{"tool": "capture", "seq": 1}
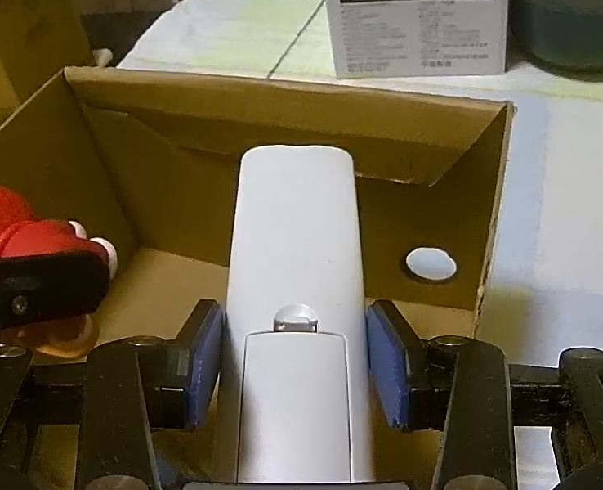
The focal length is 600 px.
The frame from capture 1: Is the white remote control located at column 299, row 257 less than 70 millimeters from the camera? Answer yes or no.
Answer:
No.
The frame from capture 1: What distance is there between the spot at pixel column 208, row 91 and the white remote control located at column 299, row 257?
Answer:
122 millimeters.
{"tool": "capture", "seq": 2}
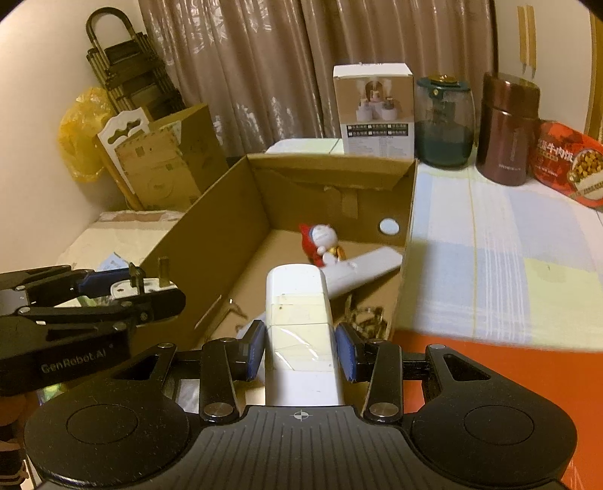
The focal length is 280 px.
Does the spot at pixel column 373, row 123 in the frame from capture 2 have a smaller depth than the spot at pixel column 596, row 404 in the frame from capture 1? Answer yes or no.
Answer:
No.
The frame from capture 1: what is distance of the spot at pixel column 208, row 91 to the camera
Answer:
251 millimeters.
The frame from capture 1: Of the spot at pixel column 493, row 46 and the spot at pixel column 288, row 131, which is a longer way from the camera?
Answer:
The spot at pixel column 493, row 46.
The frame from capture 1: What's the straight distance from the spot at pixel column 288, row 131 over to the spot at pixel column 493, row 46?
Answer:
245 millimeters.
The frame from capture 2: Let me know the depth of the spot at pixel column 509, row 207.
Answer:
365 millimeters.
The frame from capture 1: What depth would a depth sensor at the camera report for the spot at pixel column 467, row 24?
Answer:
407 millimeters.
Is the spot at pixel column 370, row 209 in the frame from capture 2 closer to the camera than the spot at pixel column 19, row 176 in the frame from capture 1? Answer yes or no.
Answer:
No.
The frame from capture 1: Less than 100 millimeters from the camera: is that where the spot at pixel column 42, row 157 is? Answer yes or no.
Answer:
No.
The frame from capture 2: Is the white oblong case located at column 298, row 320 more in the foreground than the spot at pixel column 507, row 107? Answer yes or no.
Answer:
Yes.
